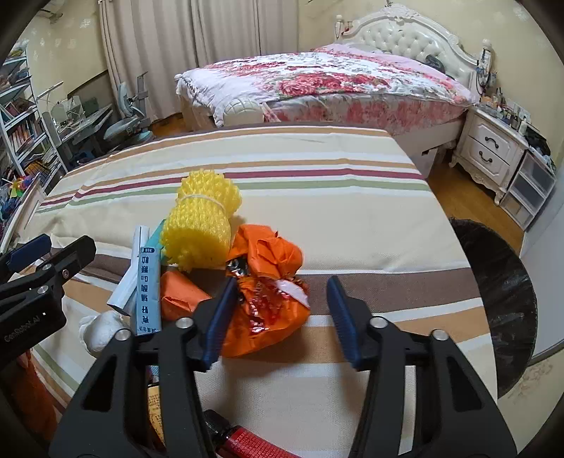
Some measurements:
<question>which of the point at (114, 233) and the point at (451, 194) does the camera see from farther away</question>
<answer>The point at (451, 194)</answer>
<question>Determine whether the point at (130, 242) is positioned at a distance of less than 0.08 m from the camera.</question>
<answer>Nope</answer>
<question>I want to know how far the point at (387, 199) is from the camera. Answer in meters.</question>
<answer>0.192 m</answer>
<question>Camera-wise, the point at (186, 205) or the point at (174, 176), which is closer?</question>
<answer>The point at (186, 205)</answer>
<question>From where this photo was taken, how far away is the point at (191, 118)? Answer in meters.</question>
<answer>1.574 m</answer>
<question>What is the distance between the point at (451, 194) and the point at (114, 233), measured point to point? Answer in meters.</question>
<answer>1.612 m</answer>
